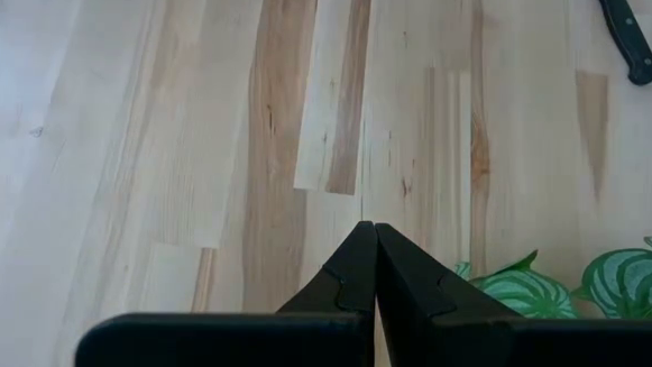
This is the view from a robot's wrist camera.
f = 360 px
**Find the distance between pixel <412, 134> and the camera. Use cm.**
Its depth is about 27.8 centimetres.

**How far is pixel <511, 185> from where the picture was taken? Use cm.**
Its depth is about 27.4 centimetres.

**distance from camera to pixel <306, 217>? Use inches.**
I'd say 10.2 inches.

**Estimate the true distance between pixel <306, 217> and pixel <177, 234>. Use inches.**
roughly 3.5 inches

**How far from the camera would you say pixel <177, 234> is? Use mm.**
Its depth is about 249 millimetres.

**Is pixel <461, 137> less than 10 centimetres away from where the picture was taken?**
no

